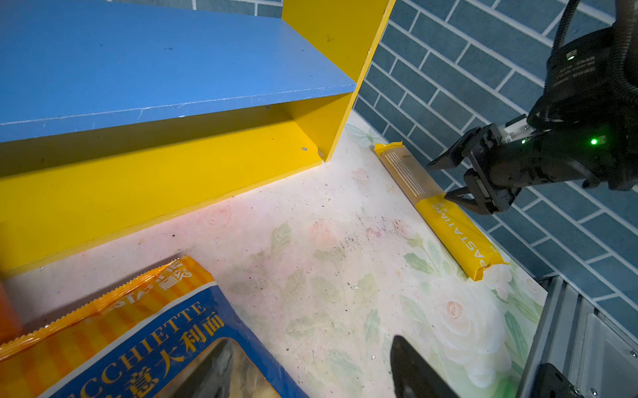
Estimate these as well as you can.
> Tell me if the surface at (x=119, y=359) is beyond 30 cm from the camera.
Nope.
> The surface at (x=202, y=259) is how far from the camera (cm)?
27.3
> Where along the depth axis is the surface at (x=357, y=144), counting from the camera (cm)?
50.4
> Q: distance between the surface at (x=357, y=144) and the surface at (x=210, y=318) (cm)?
43.4
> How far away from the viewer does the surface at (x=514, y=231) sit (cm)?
47.4
